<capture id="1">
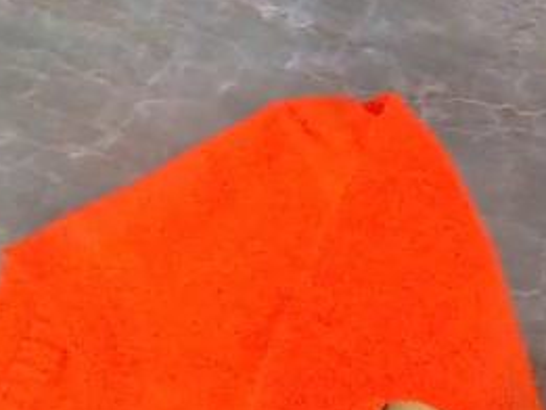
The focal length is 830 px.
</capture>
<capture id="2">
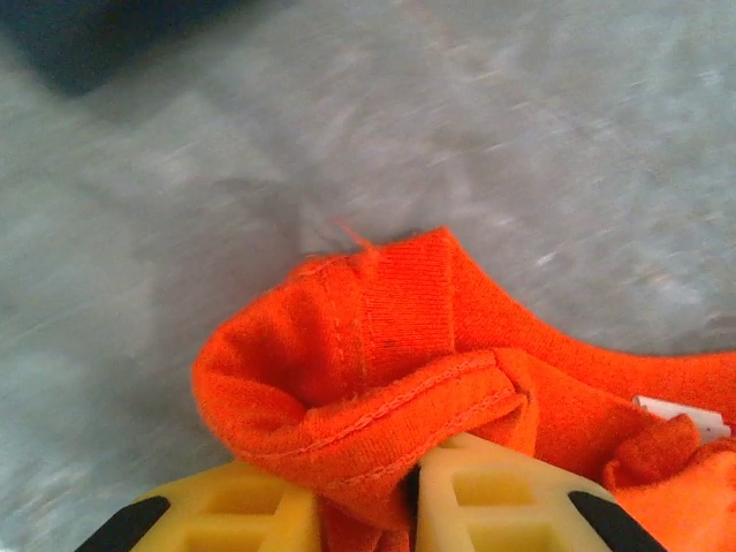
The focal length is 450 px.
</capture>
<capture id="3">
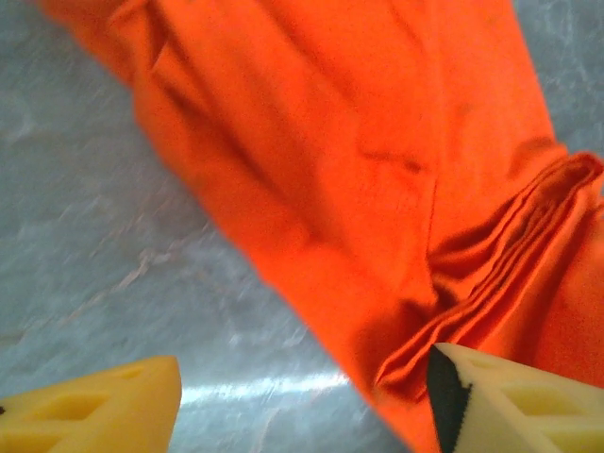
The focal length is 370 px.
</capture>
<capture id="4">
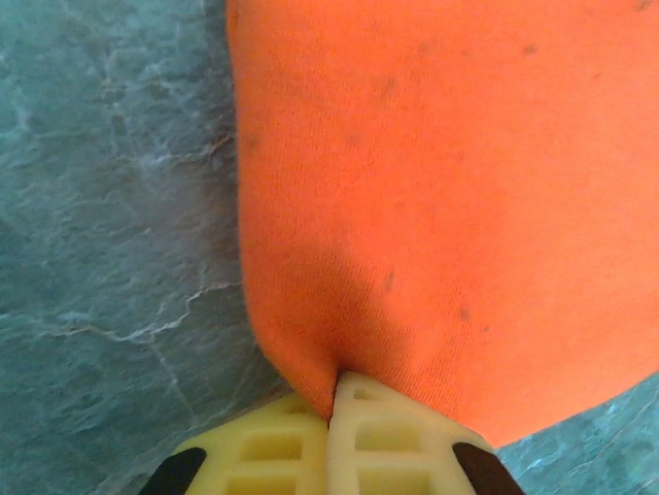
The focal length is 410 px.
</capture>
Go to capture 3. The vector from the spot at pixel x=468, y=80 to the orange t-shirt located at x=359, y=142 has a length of 68 mm.
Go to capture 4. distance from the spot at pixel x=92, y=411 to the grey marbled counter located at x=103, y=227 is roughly 36 mm
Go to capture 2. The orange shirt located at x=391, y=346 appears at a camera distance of 85 mm.
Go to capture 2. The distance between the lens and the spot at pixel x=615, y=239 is 115 mm.
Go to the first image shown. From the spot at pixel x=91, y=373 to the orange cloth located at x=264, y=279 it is 57 mm.
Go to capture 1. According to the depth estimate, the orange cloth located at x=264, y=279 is 249 mm from the camera.
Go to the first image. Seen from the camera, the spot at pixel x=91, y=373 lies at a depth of 249 mm.
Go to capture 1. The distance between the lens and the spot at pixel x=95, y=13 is 261 mm.
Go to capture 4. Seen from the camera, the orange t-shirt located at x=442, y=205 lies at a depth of 90 mm.
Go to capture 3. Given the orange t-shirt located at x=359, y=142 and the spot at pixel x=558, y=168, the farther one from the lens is the spot at pixel x=558, y=168.
